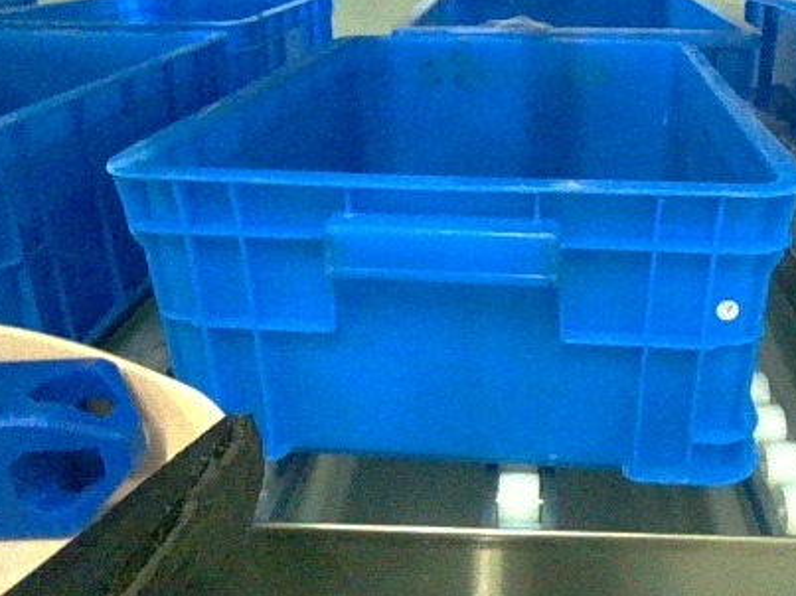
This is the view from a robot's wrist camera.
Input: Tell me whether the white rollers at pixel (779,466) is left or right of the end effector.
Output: right
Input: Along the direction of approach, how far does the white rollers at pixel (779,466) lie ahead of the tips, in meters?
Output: 0.241
